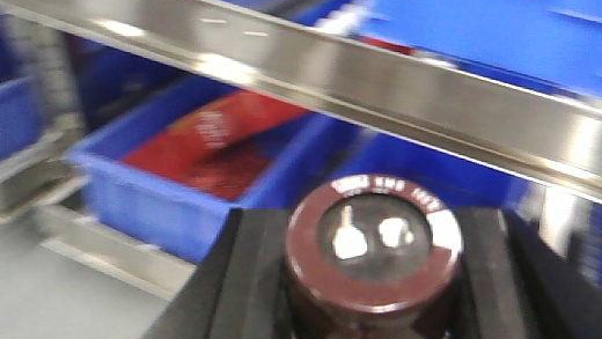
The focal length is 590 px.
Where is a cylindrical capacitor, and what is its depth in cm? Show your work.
Location: (374, 243)
Edge pixels: (291, 282), (452, 282)
Size in pixels = 452 - 291 = 161 px
True size ≈ 2.3 cm
Depth = focal length · true size / size in pixels = 590 · 2.3 / 161 = 8.4 cm
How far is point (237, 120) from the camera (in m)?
1.191
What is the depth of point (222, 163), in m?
1.082
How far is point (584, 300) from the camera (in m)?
0.080
